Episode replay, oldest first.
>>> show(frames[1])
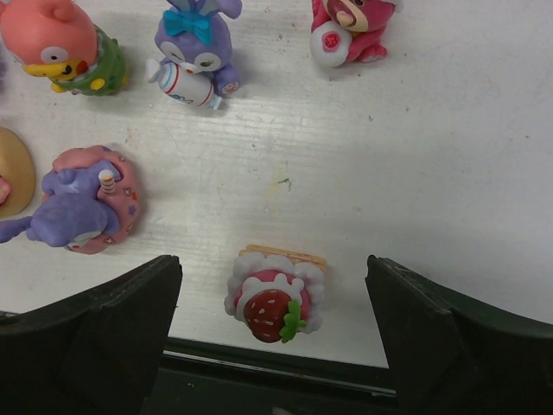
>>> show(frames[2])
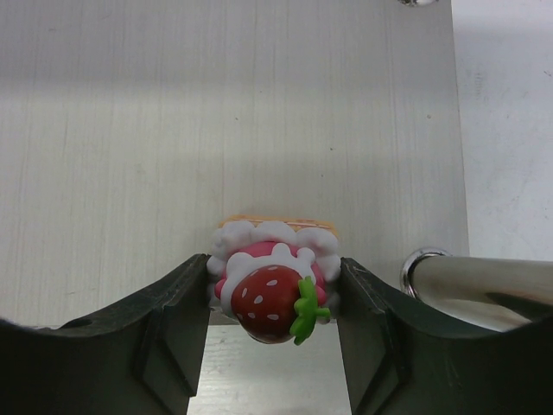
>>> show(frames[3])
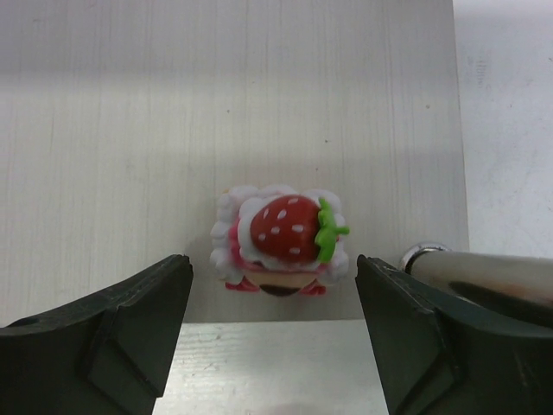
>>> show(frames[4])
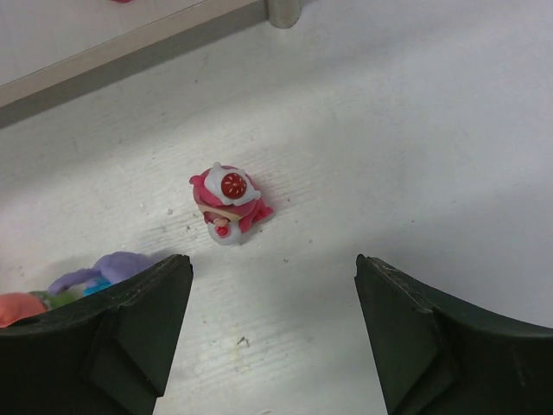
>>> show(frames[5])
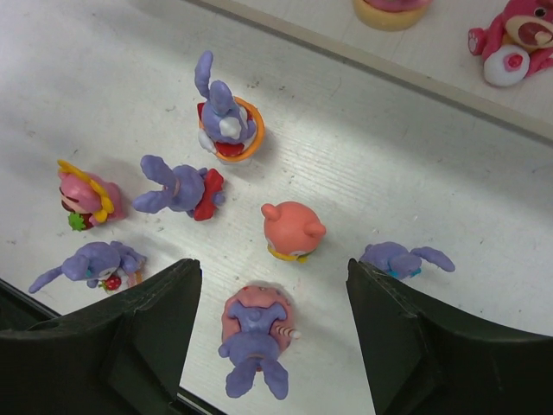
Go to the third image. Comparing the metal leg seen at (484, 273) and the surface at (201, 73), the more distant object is the surface at (201, 73).
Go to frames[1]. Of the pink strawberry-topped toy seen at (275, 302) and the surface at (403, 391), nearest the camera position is the surface at (403, 391).
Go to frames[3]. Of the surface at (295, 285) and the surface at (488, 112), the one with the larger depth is the surface at (488, 112).
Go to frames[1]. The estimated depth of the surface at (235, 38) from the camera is 0.200 metres.
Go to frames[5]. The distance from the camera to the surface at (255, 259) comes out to 0.290 metres.
